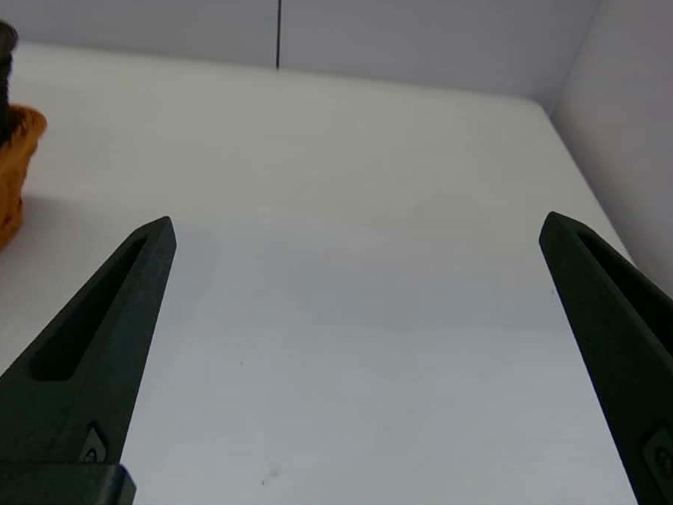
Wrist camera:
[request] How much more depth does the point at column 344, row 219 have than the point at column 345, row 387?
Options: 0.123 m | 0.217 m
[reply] 0.123 m
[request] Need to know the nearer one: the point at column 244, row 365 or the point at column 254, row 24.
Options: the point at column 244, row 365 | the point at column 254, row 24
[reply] the point at column 244, row 365
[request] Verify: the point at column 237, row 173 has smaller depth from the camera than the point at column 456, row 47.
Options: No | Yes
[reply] Yes
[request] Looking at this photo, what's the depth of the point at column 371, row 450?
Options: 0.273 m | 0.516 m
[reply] 0.273 m
